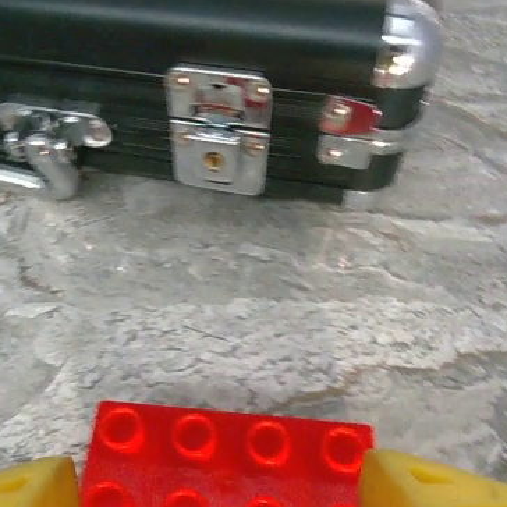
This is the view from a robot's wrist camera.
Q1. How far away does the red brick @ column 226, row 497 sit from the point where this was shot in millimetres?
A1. 112 millimetres

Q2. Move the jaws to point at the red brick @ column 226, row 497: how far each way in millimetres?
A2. Right: 2 millimetres, down: 17 millimetres

